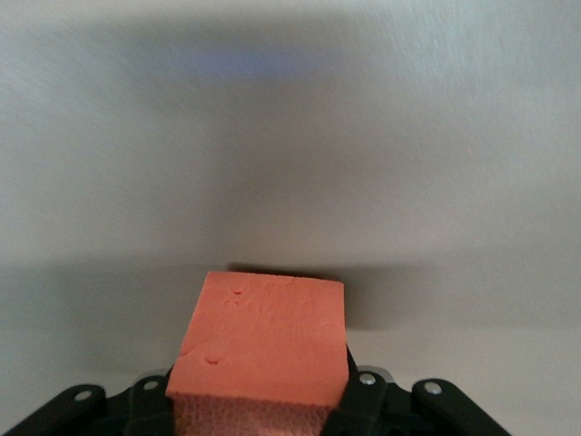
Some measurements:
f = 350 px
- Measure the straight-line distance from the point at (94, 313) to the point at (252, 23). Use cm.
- About 16.3 cm.
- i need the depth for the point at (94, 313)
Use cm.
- About 18.5 cm.
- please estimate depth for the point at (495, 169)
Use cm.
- About 13.8 cm.
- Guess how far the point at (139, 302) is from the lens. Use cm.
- About 17.9 cm.
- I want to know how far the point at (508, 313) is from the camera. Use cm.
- About 16.6 cm.
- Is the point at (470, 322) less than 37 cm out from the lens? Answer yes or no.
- Yes.
